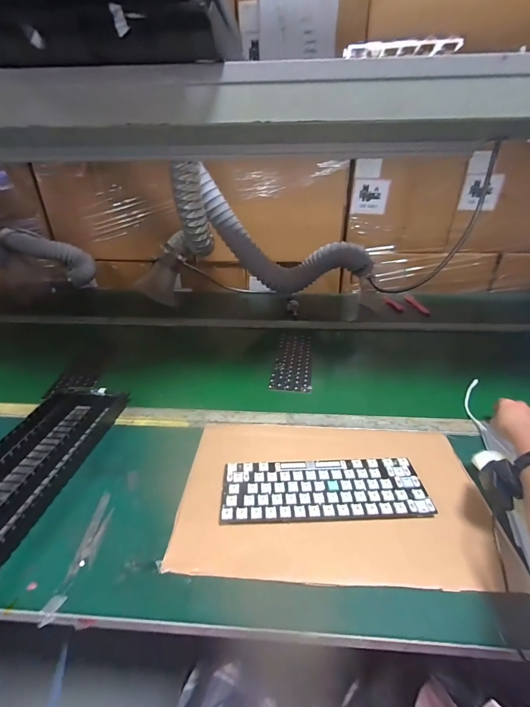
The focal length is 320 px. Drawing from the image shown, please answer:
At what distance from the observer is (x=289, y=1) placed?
0.850m

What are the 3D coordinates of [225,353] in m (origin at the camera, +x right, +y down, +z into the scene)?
(-0.156, -0.001, 1.252)

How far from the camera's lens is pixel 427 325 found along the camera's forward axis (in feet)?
3.259

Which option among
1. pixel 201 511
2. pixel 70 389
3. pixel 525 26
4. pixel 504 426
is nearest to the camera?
pixel 201 511

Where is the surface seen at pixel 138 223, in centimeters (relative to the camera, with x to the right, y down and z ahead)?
(-47.9, -49.1, 120.7)

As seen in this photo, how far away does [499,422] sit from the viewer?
0.514 meters

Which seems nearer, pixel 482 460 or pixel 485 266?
pixel 482 460

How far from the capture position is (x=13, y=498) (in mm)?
430

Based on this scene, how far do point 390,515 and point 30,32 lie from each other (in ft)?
2.194

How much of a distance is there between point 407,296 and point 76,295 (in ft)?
3.975

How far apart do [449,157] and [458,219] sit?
0.721 feet

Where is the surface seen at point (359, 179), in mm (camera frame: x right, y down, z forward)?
(321, -591, 1082)

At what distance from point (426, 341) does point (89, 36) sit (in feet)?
3.329

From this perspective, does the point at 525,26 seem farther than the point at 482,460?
Yes

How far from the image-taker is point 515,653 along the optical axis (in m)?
0.305

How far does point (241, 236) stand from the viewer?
0.973 m

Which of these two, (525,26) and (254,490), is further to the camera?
(525,26)

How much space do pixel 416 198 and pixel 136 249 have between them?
3.423 ft

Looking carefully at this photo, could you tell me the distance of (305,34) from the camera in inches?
34.86

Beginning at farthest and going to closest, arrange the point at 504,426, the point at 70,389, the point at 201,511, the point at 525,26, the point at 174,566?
the point at 525,26 → the point at 70,389 → the point at 504,426 → the point at 201,511 → the point at 174,566

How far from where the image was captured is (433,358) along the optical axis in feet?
3.327

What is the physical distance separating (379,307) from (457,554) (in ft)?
2.825

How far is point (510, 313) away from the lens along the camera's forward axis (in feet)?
3.697
